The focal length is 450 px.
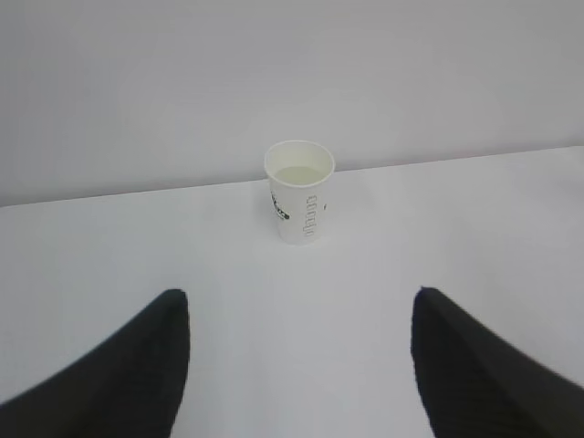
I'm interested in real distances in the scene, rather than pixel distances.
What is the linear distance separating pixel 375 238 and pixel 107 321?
1.118ft

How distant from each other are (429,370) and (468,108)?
0.636 metres

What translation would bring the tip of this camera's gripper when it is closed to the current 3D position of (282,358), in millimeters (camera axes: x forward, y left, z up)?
(352, 12, -130)

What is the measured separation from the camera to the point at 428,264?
0.557 metres

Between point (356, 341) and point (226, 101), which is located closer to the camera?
point (356, 341)

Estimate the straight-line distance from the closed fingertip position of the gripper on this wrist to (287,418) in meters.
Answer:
0.351

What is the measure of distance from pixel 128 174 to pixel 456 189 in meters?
0.487

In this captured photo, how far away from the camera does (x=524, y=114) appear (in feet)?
2.280

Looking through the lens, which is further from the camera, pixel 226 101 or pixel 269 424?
pixel 226 101

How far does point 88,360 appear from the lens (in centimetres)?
8.4

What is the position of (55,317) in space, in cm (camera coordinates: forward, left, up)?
(52.0, 27.2, -13.0)

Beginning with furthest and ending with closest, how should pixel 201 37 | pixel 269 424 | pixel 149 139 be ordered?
pixel 149 139 > pixel 201 37 > pixel 269 424

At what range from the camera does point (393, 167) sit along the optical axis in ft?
2.301

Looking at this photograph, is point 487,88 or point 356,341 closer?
point 356,341

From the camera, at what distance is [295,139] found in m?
0.668

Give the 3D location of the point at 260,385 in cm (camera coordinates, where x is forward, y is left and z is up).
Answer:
(45.1, 3.1, -18.1)

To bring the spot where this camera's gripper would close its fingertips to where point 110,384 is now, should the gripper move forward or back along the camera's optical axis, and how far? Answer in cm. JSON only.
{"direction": "back", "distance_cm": 4.5}

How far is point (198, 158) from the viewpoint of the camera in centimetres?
67.1

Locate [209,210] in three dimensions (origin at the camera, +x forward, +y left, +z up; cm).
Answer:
(64.3, 11.9, -0.9)

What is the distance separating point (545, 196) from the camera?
640 mm

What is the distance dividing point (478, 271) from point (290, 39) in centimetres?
36.2

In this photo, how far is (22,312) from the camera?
1.723ft

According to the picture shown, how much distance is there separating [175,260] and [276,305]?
150mm

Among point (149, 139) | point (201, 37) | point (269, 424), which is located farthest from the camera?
point (149, 139)

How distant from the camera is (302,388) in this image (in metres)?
0.448

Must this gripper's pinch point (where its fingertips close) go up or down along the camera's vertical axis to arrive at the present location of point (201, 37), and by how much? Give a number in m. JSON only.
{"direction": "up", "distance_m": 0.228}

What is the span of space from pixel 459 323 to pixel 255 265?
0.478 metres
